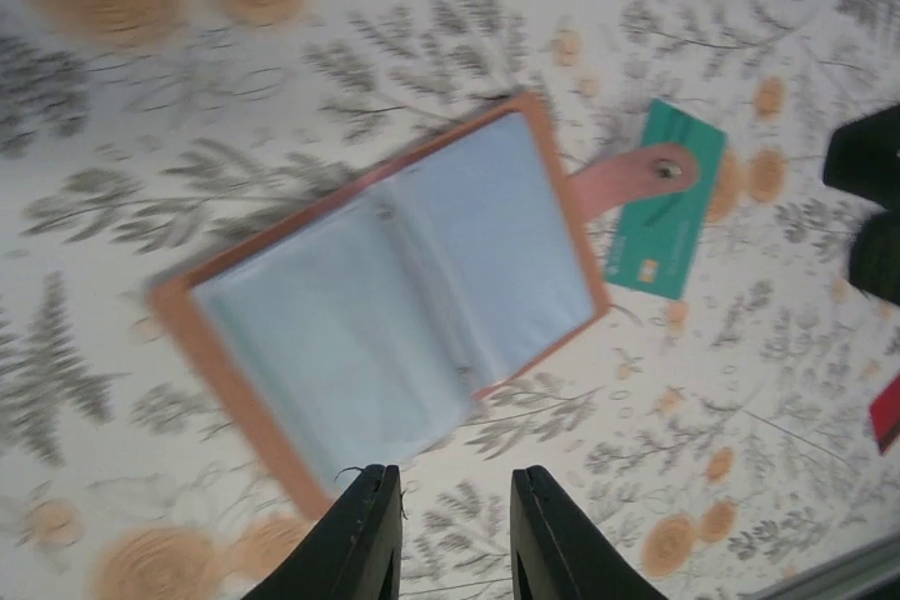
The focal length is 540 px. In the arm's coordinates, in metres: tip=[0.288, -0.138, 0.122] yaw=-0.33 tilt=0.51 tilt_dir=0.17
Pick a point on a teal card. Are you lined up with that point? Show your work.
Teal card: pixel (664, 204)
Where the gripper would land: (318, 338)
Gap right in the picture ≈ 0.166 m
Gap up in the picture ≈ 0.044 m
Picture right, in the arm's axes = (cos(yaw), sin(yaw)) = (cos(-0.33), sin(-0.33)) = (0.946, -0.324)
Picture up, in the arm's axes = (-sin(yaw), cos(yaw)) = (0.324, 0.946)
Move = gap right × picture right + gap up × picture up = 0.166 × (0.946, -0.324) + 0.044 × (0.324, 0.946) = (0.171, -0.012) m
Target = tip + move = (0.288, -0.138) + (0.171, -0.012) = (0.459, -0.150) m
Distance to move = √(0.171² + (-0.012)²) = 0.171 m
Lined up (within 0.02 m)? 0.171 ≥ 0.02, so no
